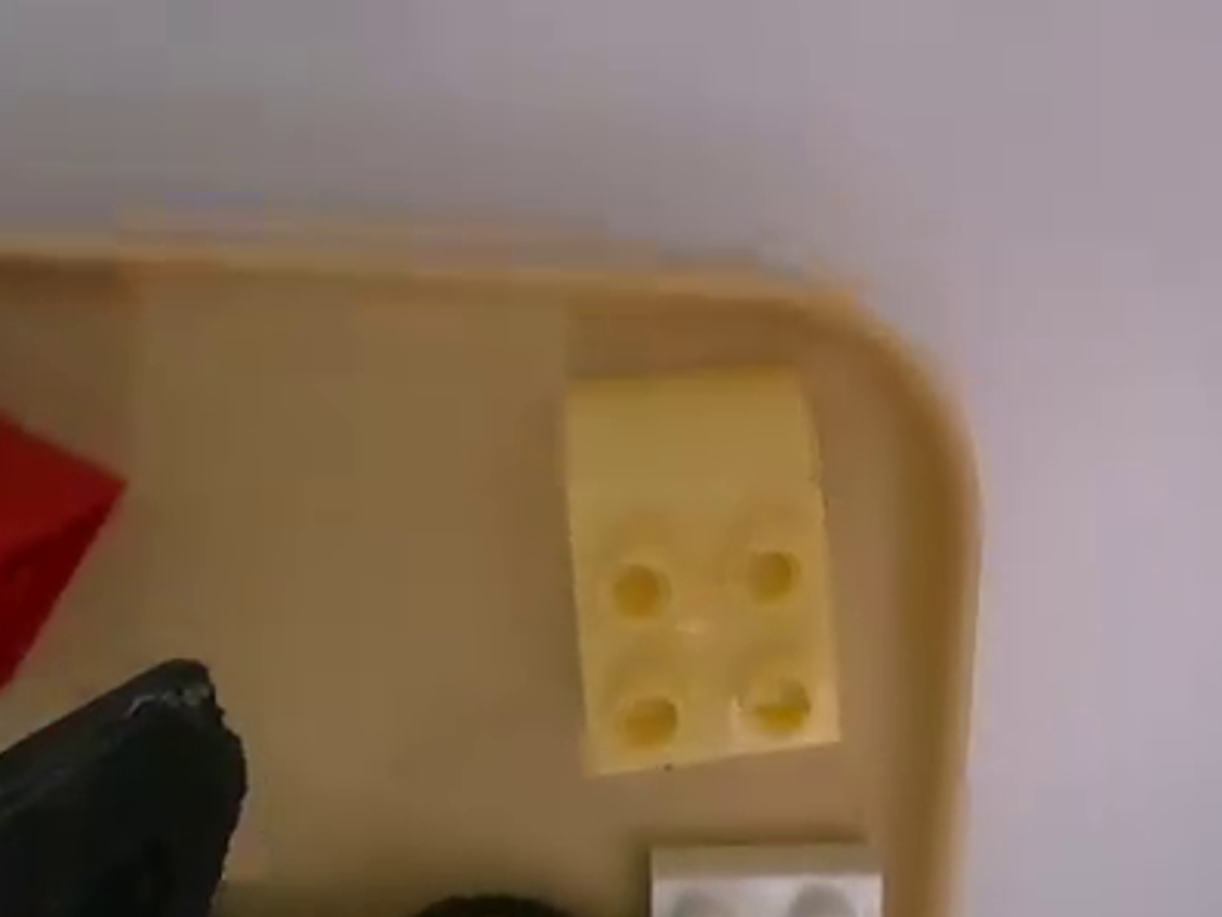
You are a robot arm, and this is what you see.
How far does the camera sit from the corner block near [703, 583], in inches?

6.0 in

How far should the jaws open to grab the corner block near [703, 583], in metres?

0.032 m

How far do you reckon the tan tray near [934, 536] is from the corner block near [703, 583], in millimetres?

37 mm

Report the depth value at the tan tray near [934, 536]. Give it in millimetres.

172 mm

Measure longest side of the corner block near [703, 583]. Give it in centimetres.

4.9 cm

